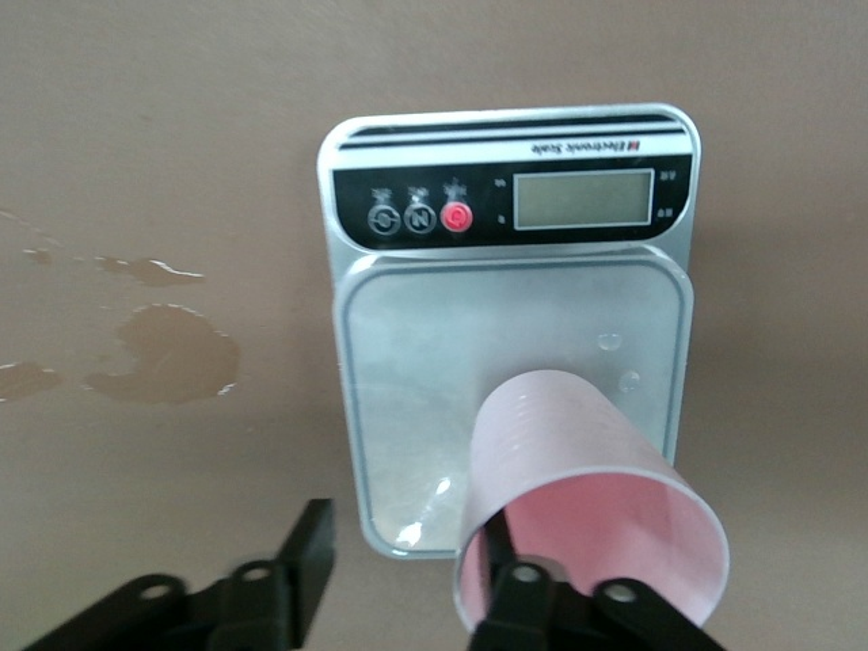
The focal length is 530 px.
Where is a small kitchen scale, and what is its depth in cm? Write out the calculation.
Pixel: (507, 243)
Edges: (336, 340), (690, 323)
Span in the image = √((690 − 336)² + (340 − 323)²) = 354 px
Actual span ≈ 14.4 cm
Distance = focal length × actual span ÷ span in the image = 530 × 14.4 ÷ 354 = 21.6 cm
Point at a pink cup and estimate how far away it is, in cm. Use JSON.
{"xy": [592, 501], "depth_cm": 21.0}
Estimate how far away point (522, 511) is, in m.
0.216
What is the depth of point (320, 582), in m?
0.148
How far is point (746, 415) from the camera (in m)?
0.264
